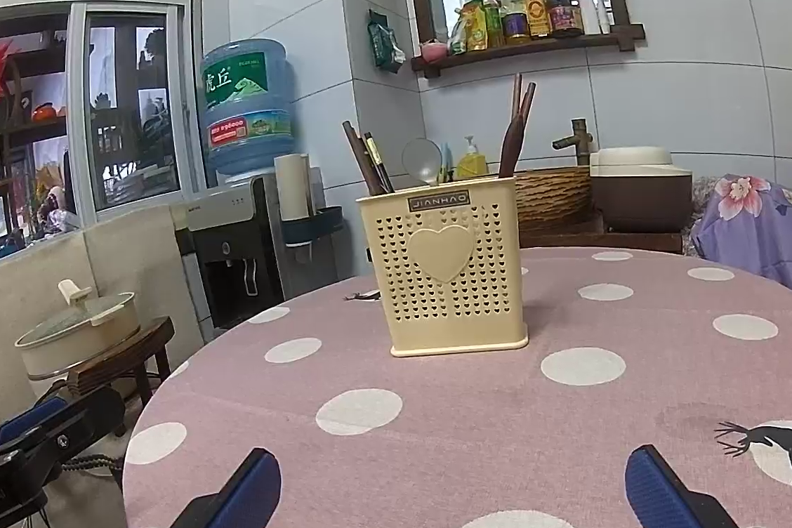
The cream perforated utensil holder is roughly 5.1 inches across.
